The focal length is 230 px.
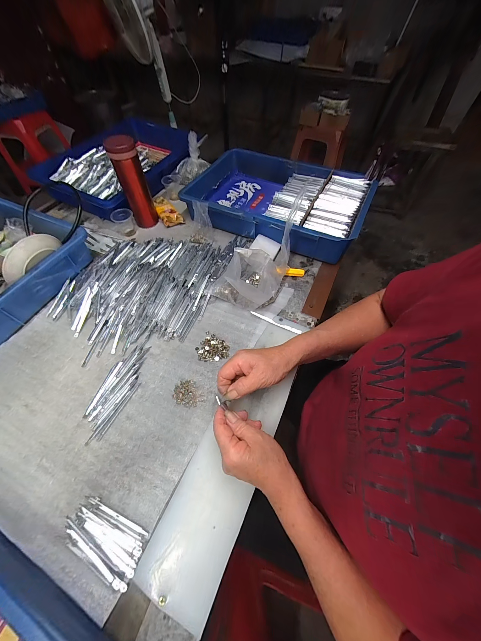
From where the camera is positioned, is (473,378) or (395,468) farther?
(395,468)

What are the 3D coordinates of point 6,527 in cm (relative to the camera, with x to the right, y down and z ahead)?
(-28.3, 25.0, 27.4)

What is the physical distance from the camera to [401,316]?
0.864 ft

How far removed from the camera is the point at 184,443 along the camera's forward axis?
332mm

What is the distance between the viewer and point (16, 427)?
0.34m

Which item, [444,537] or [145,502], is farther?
[145,502]

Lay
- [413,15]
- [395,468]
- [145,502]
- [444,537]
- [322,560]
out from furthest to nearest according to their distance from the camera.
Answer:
[413,15], [145,502], [322,560], [395,468], [444,537]

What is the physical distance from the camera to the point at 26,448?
0.33 m

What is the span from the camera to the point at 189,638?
0.23m

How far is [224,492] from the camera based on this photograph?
29.2 cm

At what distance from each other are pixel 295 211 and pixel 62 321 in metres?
0.55

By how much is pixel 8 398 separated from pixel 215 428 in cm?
35.0

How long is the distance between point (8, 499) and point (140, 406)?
0.18 m

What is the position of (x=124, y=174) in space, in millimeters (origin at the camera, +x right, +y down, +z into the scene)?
(-249, -313, 486)

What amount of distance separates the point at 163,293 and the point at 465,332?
423 mm

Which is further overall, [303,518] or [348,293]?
[348,293]

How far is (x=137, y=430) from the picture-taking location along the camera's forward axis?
0.34 meters

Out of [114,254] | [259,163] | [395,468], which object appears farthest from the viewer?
[259,163]

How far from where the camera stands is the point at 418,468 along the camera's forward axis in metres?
0.17

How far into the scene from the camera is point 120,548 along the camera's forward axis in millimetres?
267

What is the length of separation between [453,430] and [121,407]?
1.306 feet

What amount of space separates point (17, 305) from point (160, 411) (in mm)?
347

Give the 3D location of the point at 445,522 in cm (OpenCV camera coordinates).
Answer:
(13.4, 13.2, 14.8)
